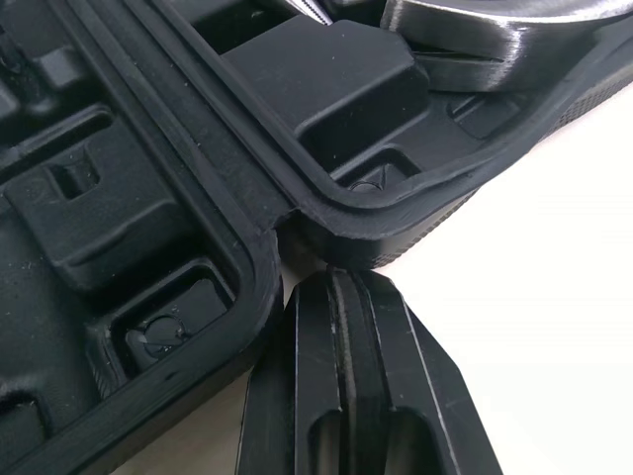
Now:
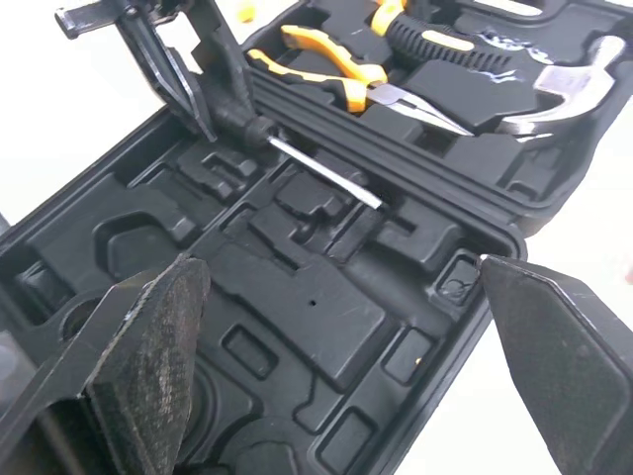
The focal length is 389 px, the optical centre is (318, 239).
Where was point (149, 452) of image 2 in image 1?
on the gripper
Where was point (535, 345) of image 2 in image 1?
on the gripper
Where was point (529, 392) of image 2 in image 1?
on the gripper
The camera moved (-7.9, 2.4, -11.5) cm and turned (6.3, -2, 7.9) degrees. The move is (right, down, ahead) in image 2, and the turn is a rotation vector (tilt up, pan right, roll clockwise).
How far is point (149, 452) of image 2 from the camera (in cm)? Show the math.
In image 1: it moves with the camera, so can't triangulate
Depth ~ 6.3 cm
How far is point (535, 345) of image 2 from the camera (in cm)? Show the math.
In image 1: it moves with the camera, so can't triangulate
Depth ~ 7.4 cm
